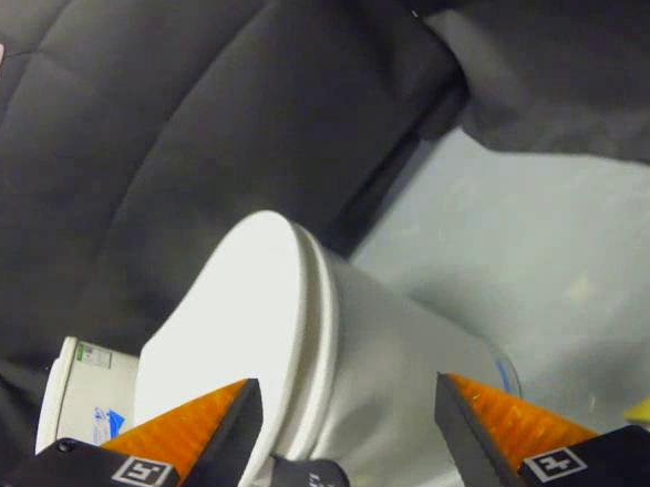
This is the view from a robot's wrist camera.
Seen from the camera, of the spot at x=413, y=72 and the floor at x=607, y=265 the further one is the spot at x=413, y=72.
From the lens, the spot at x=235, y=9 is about 54.5 cm away.
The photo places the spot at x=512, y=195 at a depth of 59.7 cm.
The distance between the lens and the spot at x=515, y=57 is 51.3 cm.
